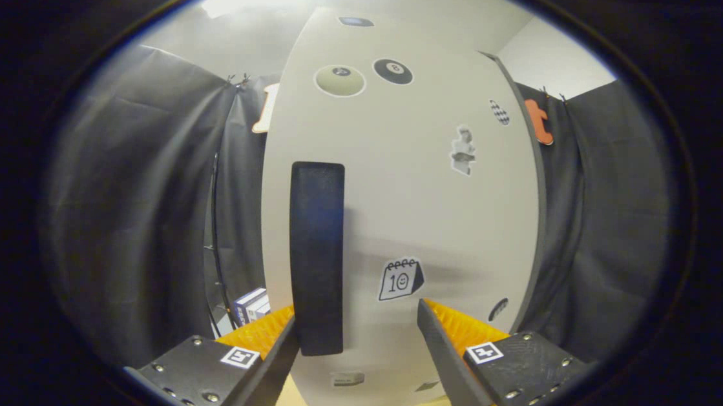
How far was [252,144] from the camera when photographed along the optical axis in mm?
776

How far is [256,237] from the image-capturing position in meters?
0.752

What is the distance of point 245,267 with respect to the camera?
0.737m

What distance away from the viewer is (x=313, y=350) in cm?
10.0

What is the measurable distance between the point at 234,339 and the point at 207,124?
102.1 centimetres

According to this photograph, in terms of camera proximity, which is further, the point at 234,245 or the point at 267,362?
the point at 234,245

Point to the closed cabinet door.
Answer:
(423, 207)

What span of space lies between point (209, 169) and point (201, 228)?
290mm

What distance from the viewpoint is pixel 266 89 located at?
78.2cm

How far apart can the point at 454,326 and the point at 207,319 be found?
3.481 feet

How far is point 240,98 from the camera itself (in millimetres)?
809

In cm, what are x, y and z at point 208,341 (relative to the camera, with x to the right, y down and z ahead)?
(-7.6, 7.4, 5.9)

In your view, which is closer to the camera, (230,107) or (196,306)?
(196,306)

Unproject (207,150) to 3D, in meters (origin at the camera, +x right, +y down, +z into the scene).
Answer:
(-0.667, -0.286, 0.721)

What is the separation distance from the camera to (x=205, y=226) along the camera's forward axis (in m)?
0.725

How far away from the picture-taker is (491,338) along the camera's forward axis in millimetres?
71

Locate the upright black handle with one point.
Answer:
[316, 257]

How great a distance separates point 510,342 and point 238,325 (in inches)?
43.19

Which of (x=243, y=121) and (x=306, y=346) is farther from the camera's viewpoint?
(x=243, y=121)
